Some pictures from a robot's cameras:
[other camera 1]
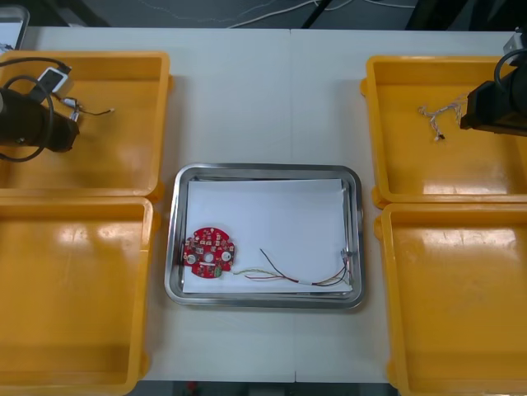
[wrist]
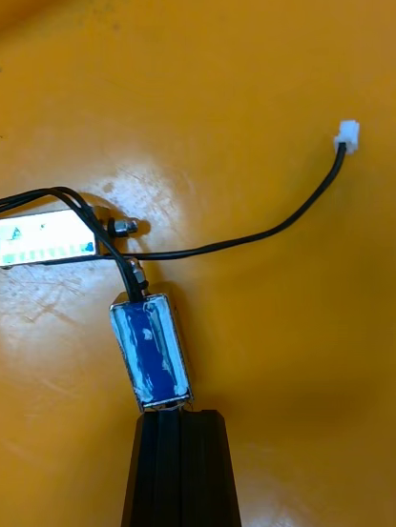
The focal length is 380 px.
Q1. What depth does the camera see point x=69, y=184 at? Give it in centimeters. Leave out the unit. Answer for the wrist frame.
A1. 11

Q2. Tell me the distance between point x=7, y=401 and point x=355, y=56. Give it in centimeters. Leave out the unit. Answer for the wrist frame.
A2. 14

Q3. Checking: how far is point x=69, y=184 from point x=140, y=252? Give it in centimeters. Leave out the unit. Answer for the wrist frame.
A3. 3

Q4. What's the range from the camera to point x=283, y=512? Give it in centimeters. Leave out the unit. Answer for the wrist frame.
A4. 11

